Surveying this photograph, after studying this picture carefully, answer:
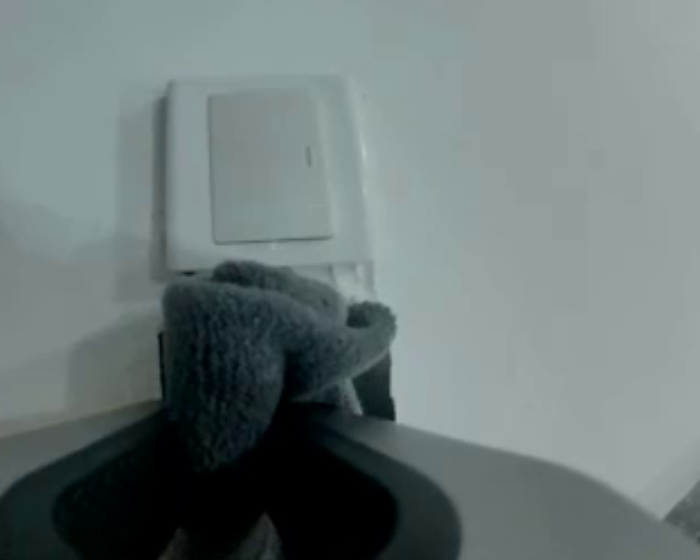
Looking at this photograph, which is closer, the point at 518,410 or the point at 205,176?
the point at 205,176

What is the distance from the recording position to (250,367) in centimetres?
7.6

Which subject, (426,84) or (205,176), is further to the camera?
(426,84)

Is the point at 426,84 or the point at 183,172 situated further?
the point at 426,84

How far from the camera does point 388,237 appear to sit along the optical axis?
0.16m

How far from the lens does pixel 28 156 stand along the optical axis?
0.11 m

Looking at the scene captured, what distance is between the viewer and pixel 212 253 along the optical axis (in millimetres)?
128

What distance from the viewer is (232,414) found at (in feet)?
0.25

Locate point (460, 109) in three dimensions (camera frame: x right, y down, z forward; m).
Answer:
(0.065, -0.090, 0.180)

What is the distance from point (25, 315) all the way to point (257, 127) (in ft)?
0.45

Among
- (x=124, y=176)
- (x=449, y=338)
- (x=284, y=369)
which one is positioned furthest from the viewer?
(x=449, y=338)

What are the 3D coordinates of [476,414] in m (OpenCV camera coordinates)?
(0.060, 0.061, 0.161)

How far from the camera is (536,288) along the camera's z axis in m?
0.18

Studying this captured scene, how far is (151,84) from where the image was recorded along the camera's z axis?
131mm

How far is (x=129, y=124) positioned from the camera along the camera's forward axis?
4.96 inches

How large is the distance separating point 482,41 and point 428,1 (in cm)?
4.4

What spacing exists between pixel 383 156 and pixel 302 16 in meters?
0.10

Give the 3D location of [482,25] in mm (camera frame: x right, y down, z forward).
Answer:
(102, -162, 199)

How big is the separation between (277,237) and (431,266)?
0.232 feet

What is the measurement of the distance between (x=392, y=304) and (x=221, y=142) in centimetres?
10.3

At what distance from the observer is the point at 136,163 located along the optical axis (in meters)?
0.13

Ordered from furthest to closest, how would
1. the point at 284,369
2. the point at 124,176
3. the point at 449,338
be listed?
the point at 449,338
the point at 124,176
the point at 284,369

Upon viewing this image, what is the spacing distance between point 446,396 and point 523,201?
10.7 centimetres
